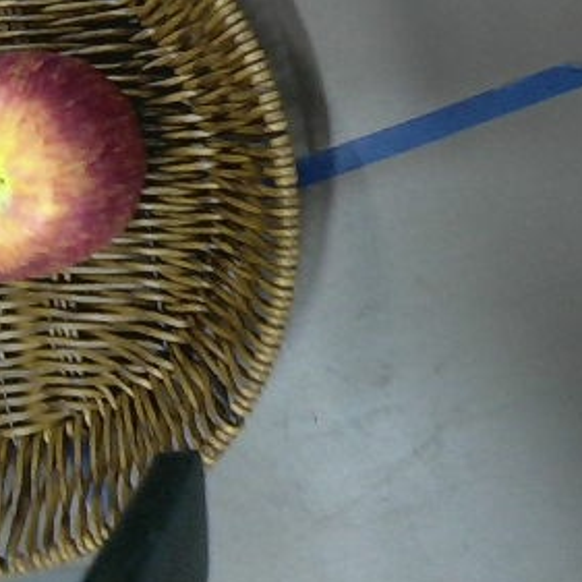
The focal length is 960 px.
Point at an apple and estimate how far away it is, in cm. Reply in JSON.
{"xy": [23, 148], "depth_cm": 27.0}
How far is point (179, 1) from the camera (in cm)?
30.3
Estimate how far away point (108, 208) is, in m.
0.29
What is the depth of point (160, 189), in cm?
33.6
